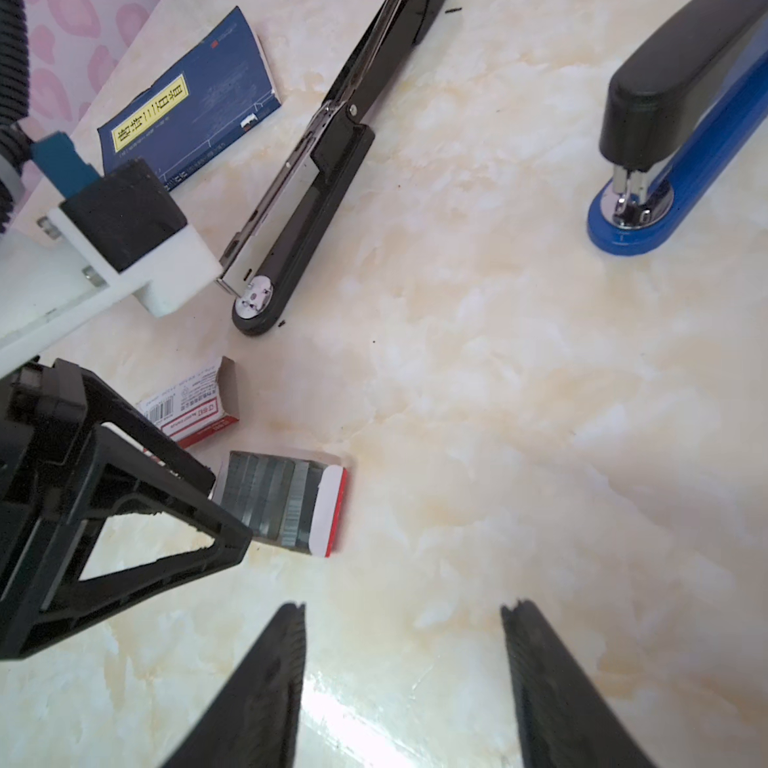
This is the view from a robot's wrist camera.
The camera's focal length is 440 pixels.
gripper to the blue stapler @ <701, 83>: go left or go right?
right

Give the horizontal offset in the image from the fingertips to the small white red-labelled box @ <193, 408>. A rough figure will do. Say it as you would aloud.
left: one hundred twenty millimetres

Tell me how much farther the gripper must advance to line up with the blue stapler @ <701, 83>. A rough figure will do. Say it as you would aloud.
one hundred seven millimetres

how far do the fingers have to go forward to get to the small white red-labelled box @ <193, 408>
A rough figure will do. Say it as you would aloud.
one hundred sixty-three millimetres

